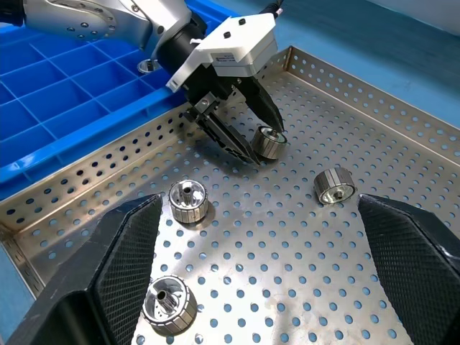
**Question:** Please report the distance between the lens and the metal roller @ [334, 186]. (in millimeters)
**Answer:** About 255 mm.

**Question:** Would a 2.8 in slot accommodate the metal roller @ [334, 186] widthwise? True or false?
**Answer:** True.

